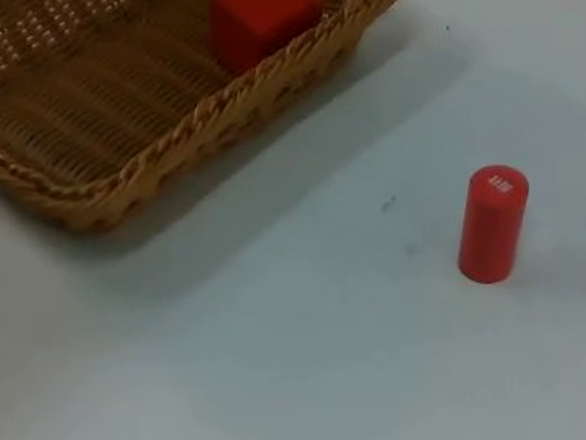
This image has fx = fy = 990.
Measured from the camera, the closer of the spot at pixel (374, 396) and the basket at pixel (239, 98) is the spot at pixel (374, 396).
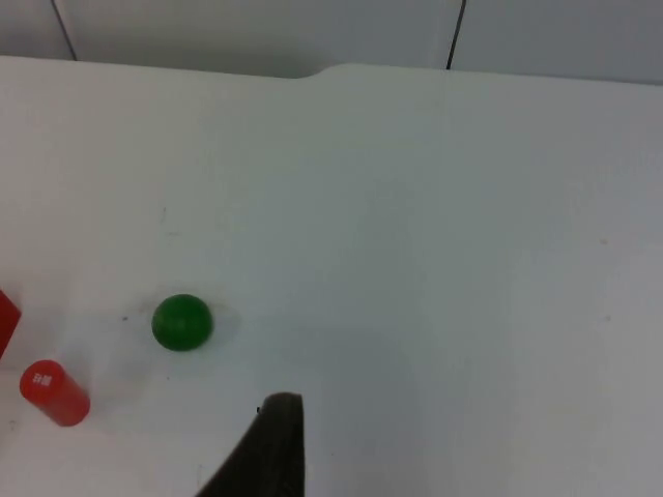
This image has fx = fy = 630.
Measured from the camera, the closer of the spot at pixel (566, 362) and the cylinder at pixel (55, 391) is the cylinder at pixel (55, 391).
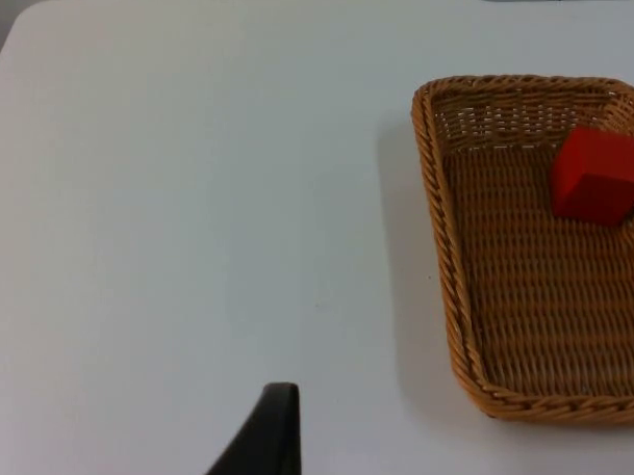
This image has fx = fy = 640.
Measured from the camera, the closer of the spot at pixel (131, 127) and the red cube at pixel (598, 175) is the red cube at pixel (598, 175).
